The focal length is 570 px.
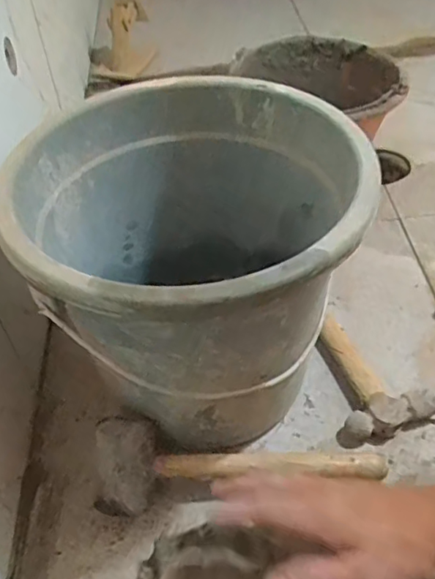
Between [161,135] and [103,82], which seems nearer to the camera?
[161,135]

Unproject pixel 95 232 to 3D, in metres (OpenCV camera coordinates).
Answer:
(-0.134, -0.062, 0.628)

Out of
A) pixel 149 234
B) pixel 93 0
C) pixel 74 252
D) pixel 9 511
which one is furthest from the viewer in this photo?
pixel 93 0

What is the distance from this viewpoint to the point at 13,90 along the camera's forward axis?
2.349ft

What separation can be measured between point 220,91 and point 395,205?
0.41 meters

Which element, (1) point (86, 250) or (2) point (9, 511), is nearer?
(2) point (9, 511)

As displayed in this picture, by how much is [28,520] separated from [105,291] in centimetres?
31.7

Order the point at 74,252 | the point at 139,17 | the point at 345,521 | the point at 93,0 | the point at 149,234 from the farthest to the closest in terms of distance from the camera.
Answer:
the point at 93,0, the point at 139,17, the point at 149,234, the point at 74,252, the point at 345,521

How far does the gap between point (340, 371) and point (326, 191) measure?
0.715 feet

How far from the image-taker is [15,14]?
0.75 meters

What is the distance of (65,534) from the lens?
0.55 meters

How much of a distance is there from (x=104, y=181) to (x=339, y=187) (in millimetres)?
247

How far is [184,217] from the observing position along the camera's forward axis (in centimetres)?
66.7

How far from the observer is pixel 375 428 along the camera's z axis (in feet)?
1.94

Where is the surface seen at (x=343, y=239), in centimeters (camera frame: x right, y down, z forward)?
(8.9, -3.5, 40.6)

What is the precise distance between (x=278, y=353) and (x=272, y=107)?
24.6 cm

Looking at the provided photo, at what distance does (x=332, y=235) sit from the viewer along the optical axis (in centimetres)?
40.3

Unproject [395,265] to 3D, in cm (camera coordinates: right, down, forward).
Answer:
(24.4, -3.3, 78.8)

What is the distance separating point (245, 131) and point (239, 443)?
12.88 inches

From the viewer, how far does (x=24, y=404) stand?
0.61m

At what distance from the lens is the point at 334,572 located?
38.4cm

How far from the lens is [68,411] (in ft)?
2.15

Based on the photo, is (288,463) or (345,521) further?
(288,463)
